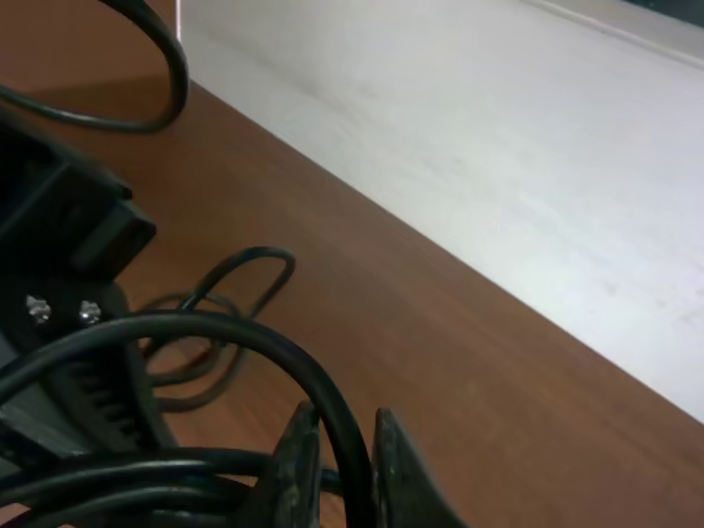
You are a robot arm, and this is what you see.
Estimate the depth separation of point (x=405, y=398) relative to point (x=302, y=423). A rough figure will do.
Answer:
Approximately 45 cm.
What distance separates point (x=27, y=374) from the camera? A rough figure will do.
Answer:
Approximately 11 cm.
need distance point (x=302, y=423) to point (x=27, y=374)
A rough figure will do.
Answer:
Approximately 7 cm.
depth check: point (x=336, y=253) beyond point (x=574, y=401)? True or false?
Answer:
True.
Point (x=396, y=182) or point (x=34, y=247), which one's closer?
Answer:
Point (x=34, y=247).
